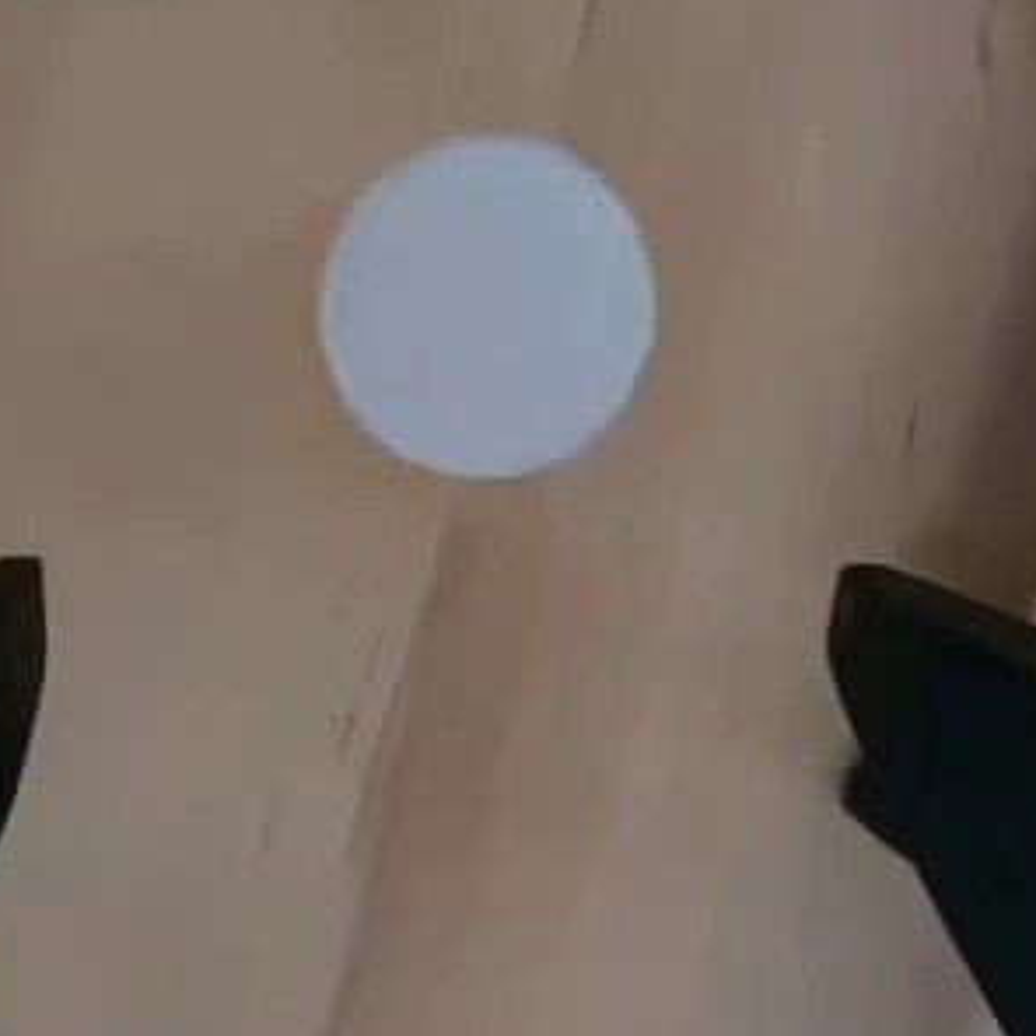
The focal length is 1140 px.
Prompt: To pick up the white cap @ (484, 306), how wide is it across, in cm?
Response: 4

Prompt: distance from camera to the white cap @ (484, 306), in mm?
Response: 145

